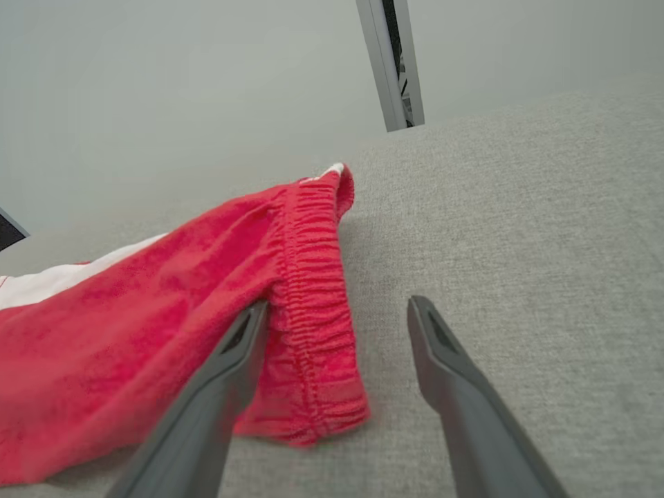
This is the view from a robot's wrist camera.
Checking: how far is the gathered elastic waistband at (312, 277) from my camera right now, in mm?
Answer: Around 110 mm.
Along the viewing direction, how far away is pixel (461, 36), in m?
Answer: It's 0.506 m away.
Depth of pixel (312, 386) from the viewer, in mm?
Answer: Around 104 mm.
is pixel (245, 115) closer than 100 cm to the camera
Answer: Yes.
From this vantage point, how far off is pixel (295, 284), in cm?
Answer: Roughly 10.9 cm from the viewpoint.
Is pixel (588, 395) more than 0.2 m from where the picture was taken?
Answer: No.
